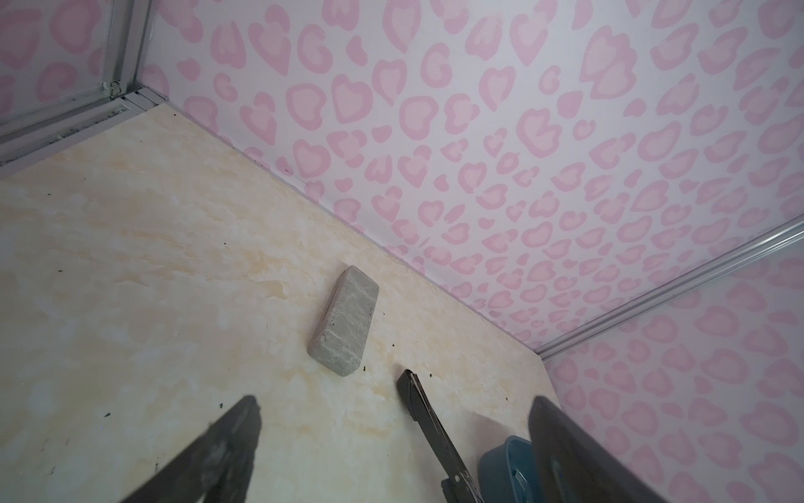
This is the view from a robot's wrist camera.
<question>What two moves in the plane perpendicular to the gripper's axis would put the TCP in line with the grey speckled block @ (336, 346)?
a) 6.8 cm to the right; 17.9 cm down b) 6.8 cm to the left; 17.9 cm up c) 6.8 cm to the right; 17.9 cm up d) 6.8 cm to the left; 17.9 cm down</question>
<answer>d) 6.8 cm to the left; 17.9 cm down</answer>
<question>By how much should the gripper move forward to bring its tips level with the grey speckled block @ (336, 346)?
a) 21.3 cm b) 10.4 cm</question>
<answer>a) 21.3 cm</answer>
